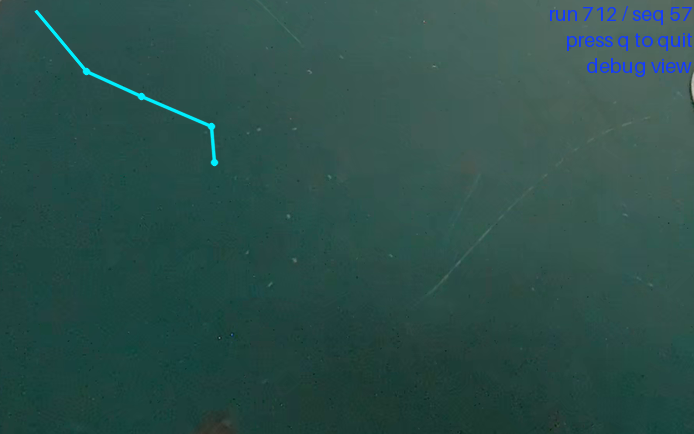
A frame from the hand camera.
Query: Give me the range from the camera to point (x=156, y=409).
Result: 7.3 inches
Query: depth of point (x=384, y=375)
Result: 6.9 inches
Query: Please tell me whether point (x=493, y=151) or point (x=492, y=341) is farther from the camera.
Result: Point (x=493, y=151)
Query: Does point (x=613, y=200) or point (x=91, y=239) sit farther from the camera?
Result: Point (x=91, y=239)
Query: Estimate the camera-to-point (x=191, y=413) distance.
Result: 7.2 inches
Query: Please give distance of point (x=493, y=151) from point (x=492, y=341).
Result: 3.0 inches
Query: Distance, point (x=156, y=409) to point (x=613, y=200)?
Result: 6.6 inches
